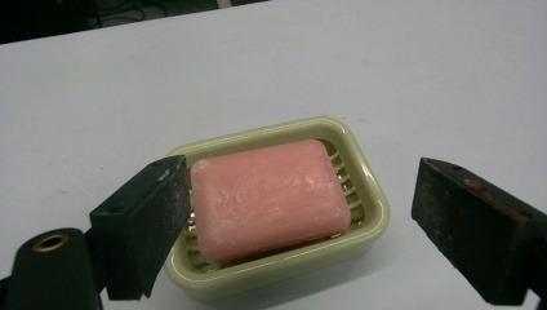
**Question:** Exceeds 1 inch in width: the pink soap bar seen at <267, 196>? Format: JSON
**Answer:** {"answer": true}

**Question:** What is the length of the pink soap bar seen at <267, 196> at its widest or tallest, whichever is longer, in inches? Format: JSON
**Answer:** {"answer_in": 2.9}

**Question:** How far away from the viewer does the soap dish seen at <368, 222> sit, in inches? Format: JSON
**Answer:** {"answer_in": 5.9}

